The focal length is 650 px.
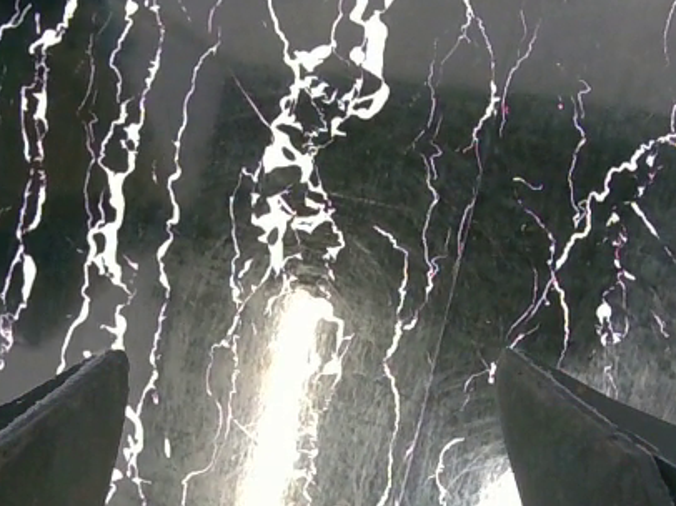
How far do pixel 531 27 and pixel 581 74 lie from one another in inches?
1.25

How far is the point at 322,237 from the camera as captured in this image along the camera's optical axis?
33.3 centimetres

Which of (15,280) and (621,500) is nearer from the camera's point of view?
(621,500)

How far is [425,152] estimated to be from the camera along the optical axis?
1.046 ft

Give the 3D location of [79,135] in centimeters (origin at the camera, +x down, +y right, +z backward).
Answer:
(-6.8, -14.9, -37.3)

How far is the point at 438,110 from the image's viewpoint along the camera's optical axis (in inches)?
12.50

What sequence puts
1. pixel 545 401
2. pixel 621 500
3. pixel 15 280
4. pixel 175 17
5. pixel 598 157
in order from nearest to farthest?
1. pixel 621 500
2. pixel 545 401
3. pixel 598 157
4. pixel 175 17
5. pixel 15 280

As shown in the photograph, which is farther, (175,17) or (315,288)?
(175,17)

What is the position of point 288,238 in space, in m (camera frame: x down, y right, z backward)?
(-0.007, -0.026, -0.338)

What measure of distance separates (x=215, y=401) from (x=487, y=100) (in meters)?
0.208

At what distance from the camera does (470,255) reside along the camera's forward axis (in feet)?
1.026

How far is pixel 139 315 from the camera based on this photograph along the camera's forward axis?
36.2 centimetres

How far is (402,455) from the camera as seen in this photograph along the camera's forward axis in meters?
0.321

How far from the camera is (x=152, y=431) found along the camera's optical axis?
36.0 centimetres

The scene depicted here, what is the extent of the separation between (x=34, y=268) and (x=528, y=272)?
28.0 centimetres

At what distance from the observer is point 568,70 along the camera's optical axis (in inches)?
11.87

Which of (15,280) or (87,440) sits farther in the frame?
(15,280)

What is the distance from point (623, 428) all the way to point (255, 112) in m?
0.279

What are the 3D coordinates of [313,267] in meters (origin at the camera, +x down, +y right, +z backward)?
(0.007, -0.013, -0.334)

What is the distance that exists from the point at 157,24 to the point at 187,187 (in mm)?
92

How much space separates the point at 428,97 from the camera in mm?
319

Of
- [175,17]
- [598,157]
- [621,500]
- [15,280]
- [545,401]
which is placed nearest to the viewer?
[621,500]

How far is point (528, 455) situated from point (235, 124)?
0.854ft
